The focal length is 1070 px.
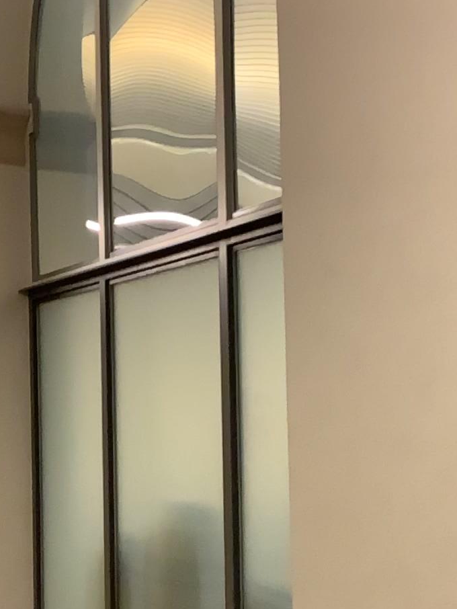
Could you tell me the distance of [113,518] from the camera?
4.39 meters

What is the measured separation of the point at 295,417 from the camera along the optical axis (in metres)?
2.68

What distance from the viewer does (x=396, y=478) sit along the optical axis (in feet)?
7.72

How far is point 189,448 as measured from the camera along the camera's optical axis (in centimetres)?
391

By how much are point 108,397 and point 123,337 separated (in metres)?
0.26

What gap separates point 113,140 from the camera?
4.50m

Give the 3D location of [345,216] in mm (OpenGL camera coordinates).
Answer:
(278, 208, -2558)

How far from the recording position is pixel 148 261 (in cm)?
421

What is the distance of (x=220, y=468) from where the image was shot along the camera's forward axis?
363 cm

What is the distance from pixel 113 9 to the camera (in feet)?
14.9

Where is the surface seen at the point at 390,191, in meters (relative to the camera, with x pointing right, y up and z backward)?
(0.36, 0.25, -2.41)

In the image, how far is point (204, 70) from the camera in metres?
3.90

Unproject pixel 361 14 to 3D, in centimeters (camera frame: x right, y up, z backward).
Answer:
(31, 67, -254)
